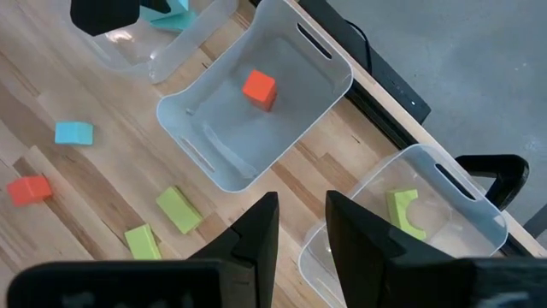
**Question:** If the arm reached for the image centre instead of the lime green bar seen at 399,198, which way would it be off from the lime green bar, left or right?
**Answer:** left

**Question:** Should a gripper that must stay clear of the lime green bar avoid moving right from the red-orange cube seen at 29,189, as seen by the camera?
**Answer:** yes

**Question:** If I crop a thin strip at a time from the right side, which of the green block seen at 172,201 or the red-orange cube seen at 29,189 stays in the picture longer?
**Answer:** the red-orange cube

**Question:** Would taping a card over the right half of the image leave the green block seen at 172,201 mostly uncovered?
**Answer:** yes

